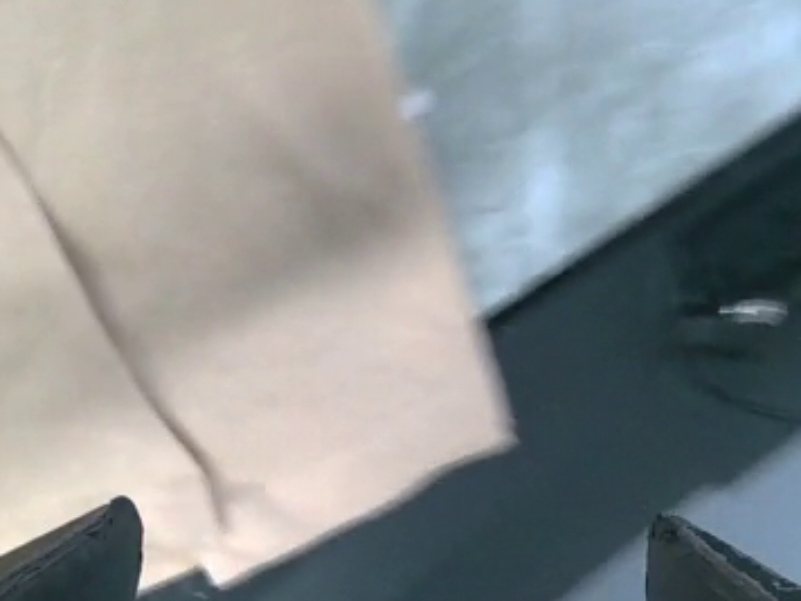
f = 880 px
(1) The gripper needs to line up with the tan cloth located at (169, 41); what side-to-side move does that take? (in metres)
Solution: Left 0.066 metres
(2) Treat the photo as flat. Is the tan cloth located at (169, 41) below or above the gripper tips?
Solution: Above
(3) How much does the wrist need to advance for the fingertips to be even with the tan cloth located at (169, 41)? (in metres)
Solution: About 0.151 metres
